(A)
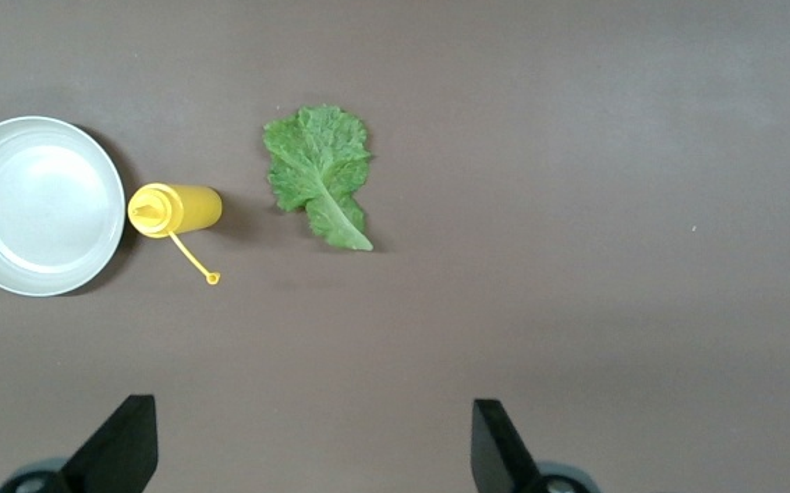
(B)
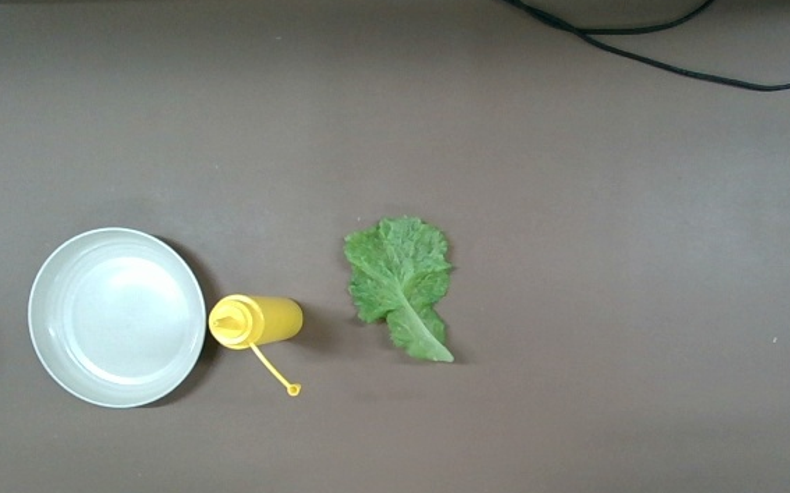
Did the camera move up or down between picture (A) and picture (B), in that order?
Up
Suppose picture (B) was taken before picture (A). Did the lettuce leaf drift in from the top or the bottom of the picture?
The bottom
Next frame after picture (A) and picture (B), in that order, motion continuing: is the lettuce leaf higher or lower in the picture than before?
Lower
